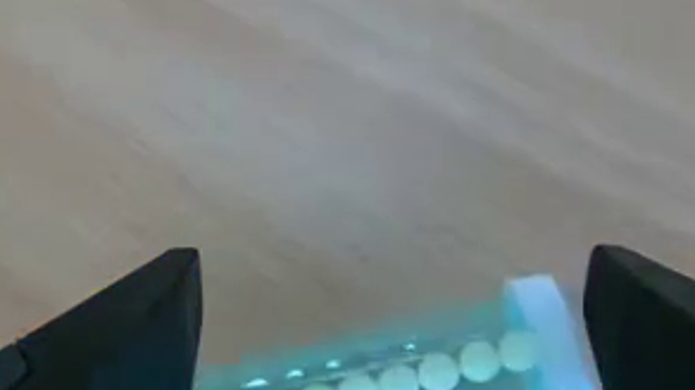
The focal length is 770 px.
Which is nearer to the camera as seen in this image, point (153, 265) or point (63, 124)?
point (153, 265)

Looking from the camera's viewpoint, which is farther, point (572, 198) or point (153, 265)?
point (572, 198)

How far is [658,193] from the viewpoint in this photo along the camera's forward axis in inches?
5.12

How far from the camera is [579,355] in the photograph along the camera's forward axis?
127mm

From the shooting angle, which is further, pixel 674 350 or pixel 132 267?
pixel 132 267

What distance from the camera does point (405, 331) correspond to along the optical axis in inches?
5.08

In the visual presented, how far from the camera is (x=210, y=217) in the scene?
0.130 metres

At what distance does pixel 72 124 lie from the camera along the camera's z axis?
0.131m

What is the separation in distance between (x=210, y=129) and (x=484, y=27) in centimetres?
5.0

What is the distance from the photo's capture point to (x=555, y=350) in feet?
0.415

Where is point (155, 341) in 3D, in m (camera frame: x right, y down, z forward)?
(-0.021, 0.016, 0.085)

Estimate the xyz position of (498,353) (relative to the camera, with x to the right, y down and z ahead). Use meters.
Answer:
(0.024, 0.025, 0.127)

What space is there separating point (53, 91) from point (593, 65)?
9.3cm

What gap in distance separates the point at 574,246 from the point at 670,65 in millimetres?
35

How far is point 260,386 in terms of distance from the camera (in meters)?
0.128

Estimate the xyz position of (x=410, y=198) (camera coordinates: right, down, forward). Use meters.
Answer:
(0.010, 0.000, 0.130)

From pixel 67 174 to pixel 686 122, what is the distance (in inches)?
4.15

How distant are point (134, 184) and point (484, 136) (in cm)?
6.0

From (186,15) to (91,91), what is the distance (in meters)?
0.021

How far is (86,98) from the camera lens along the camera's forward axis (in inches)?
5.18

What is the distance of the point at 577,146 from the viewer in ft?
0.428
